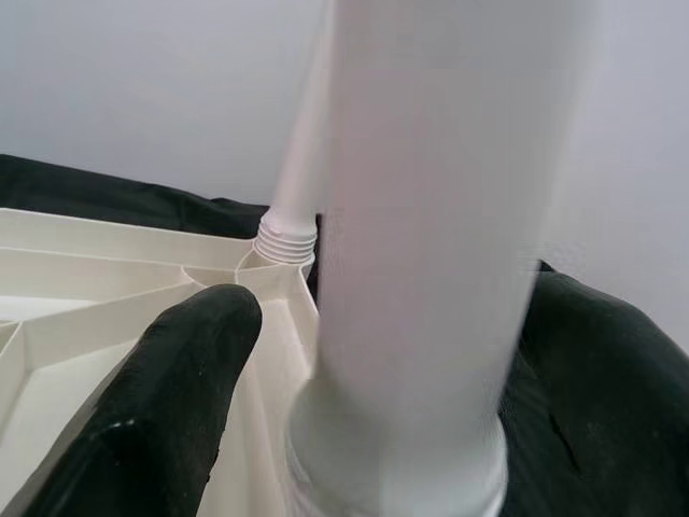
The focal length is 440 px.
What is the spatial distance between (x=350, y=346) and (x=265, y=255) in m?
0.37

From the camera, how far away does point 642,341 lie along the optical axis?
0.07m

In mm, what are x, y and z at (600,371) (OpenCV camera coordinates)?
(40, 18, 67)

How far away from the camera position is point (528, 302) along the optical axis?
75 millimetres

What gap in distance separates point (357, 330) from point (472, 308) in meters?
0.02

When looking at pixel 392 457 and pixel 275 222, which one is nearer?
pixel 392 457

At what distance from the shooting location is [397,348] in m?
0.07

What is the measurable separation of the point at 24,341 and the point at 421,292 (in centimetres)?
24.9

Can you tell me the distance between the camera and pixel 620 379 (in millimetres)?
64

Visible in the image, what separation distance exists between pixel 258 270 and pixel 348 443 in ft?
1.09

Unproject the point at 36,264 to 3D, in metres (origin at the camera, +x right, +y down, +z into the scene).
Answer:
(-0.213, 0.007, 0.298)

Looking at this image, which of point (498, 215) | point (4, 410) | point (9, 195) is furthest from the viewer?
point (9, 195)

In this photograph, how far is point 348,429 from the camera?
0.07 meters

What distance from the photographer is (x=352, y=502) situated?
0.236 ft

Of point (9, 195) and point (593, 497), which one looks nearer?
point (593, 497)

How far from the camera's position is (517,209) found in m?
0.06

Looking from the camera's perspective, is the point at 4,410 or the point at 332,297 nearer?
the point at 332,297

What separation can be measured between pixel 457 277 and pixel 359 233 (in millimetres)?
16

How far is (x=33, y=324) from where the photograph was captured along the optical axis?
0.760 ft

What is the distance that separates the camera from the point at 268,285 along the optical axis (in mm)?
406

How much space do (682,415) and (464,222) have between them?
3.8 cm

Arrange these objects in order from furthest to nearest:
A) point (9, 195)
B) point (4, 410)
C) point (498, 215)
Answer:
point (9, 195), point (4, 410), point (498, 215)

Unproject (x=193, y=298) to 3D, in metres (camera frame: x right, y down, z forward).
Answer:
(-0.033, 0.010, 0.096)
